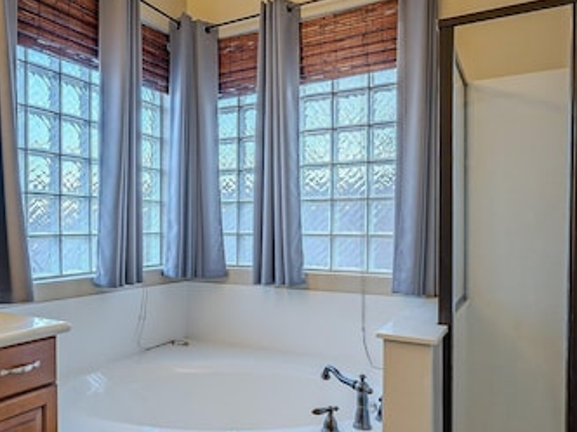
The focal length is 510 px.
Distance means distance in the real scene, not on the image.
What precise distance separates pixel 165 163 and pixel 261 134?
582 mm

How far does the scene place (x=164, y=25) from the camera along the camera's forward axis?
2763 mm

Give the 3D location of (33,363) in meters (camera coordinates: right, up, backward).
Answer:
(-0.77, -0.45, -1.43)

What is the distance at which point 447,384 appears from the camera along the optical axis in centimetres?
174

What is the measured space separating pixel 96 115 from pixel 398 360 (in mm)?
1772

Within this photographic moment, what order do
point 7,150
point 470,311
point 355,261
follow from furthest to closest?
1. point 355,261
2. point 470,311
3. point 7,150

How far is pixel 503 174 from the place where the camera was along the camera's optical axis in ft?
7.00

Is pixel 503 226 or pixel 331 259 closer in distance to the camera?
pixel 503 226

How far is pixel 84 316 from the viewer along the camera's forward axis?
2198 mm

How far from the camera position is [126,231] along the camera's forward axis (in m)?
2.30

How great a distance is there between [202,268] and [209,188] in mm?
437

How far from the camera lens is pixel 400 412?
5.12ft

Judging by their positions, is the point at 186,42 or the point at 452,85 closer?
the point at 452,85

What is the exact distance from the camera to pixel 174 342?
2.77 metres

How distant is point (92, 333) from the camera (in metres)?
2.25

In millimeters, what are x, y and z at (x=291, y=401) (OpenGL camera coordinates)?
(-1, -863, -2360)

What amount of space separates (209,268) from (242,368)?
575 millimetres

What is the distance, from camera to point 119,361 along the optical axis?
238 cm

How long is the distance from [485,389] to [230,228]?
1.49 metres

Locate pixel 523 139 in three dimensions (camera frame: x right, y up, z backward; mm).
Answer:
(908, 298, -2203)

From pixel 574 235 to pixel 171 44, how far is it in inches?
82.8

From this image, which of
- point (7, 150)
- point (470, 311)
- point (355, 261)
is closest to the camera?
point (7, 150)
